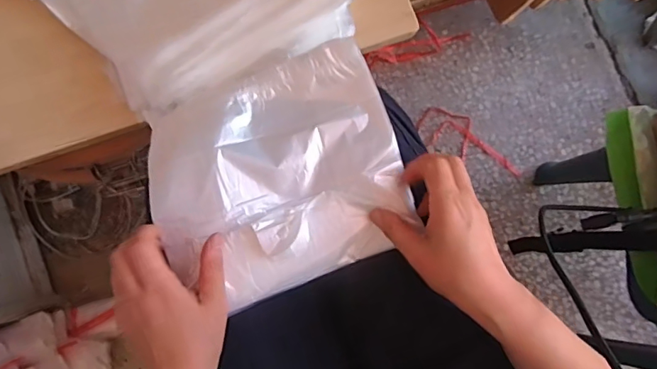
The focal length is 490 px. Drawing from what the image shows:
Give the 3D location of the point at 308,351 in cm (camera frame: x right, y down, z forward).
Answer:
(-1.8, 15.6, 45.3)

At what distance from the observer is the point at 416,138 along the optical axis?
493mm

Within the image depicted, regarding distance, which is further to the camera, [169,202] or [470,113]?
[470,113]

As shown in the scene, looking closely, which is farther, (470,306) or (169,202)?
(169,202)

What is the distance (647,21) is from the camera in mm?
924

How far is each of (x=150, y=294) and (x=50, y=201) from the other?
584 mm

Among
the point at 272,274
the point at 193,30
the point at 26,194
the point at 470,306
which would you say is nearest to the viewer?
the point at 470,306

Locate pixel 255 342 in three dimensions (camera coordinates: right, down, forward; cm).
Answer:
(-6.5, 14.1, 43.4)

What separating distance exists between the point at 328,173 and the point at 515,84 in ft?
2.07

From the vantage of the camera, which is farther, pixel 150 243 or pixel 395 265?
pixel 395 265

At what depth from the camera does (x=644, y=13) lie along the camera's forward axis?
93.4 centimetres

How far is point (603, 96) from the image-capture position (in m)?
0.93

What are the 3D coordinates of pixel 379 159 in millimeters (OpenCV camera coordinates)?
(47, -23, 444)

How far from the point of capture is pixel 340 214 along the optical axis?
0.44m

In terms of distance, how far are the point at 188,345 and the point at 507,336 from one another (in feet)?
0.82

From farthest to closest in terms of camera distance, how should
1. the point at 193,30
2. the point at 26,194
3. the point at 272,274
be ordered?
the point at 26,194 → the point at 193,30 → the point at 272,274

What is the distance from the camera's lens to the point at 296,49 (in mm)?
480

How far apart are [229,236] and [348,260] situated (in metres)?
0.11

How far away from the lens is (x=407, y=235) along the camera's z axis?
40.5 centimetres

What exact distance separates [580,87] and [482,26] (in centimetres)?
22.0

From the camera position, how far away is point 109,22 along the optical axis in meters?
0.50

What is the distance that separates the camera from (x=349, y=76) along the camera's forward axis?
444 millimetres

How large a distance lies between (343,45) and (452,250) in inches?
8.04
